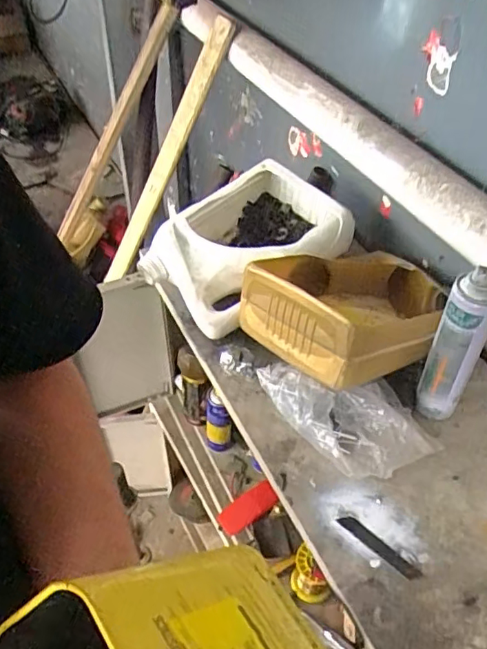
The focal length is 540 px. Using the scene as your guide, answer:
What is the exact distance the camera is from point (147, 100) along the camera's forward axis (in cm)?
132.4

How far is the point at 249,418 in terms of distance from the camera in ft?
2.256

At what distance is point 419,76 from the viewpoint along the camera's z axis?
2.440 feet

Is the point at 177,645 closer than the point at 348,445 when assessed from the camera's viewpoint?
Yes

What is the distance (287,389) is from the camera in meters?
0.684

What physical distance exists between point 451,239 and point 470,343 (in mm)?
155

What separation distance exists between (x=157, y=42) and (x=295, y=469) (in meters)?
1.011

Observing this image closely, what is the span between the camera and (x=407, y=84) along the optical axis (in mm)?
772

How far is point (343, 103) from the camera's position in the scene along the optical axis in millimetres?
811

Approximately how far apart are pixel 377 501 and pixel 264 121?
2.710 ft

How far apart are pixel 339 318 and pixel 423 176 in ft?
0.822

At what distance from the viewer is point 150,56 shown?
1220mm

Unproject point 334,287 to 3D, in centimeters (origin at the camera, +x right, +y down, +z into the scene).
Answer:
(13.7, -5.6, 81.5)

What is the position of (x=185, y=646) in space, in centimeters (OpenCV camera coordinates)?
(-1.7, 9.7, 16.3)

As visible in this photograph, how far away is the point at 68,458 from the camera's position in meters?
0.360

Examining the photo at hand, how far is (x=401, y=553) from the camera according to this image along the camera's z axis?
0.578 m

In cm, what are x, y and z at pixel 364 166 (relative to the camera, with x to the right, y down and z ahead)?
(17.8, -23.2, 79.8)

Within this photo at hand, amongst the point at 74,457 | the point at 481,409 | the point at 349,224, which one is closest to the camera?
the point at 74,457

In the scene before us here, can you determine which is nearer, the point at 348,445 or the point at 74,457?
the point at 74,457

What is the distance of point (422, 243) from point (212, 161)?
779 millimetres

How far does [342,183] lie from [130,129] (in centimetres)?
64.0

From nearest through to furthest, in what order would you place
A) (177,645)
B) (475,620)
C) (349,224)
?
1. (177,645)
2. (475,620)
3. (349,224)

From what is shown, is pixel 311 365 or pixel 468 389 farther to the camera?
pixel 468 389
